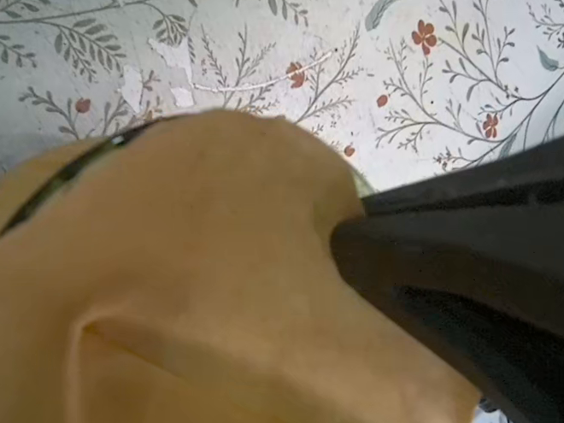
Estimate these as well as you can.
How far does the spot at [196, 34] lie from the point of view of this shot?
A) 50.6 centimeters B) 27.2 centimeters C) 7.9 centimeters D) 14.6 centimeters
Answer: B
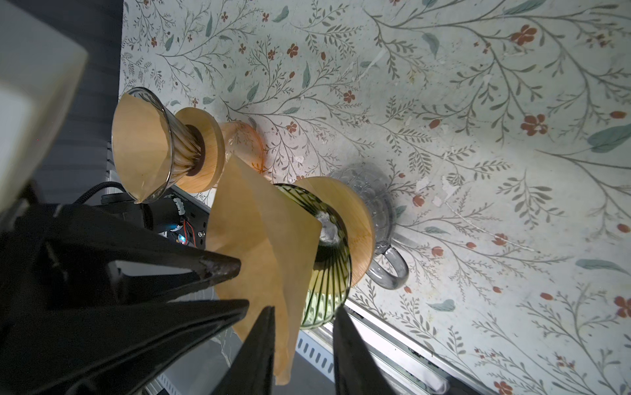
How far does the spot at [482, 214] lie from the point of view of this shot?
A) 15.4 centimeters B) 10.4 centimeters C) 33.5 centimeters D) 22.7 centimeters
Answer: D
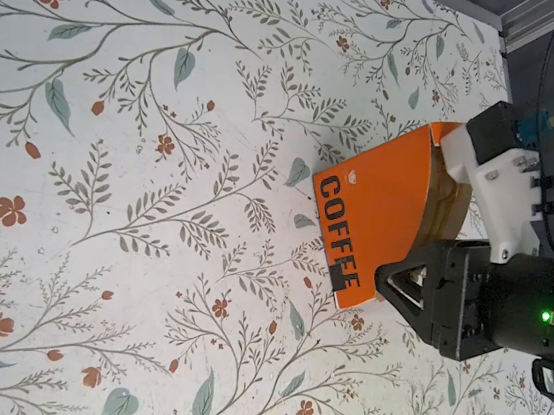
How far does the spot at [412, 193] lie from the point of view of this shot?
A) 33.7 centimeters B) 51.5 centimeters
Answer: A
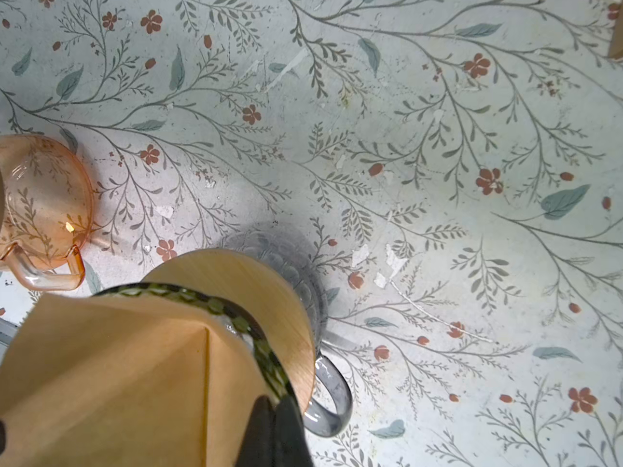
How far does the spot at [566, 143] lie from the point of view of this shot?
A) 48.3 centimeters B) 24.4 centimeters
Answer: B
